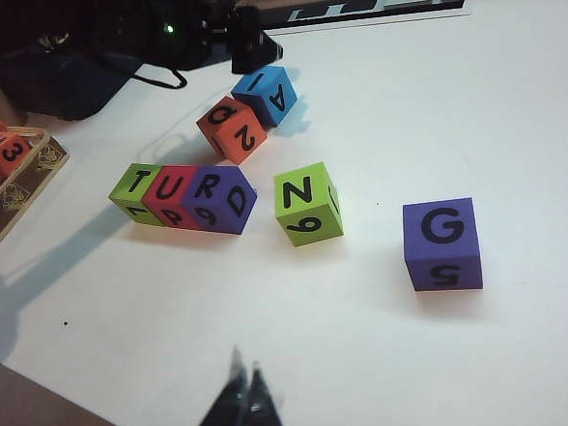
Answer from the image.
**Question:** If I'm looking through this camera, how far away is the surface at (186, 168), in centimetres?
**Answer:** Around 47.4 centimetres

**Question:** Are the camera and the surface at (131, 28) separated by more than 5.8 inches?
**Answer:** Yes

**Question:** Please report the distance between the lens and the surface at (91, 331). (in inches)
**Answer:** Around 18.0 inches

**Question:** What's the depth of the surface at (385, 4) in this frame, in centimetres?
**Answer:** Around 61.2 centimetres

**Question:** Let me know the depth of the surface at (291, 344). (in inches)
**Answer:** Around 14.4 inches

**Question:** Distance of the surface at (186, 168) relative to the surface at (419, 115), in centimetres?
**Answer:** Around 25.5 centimetres

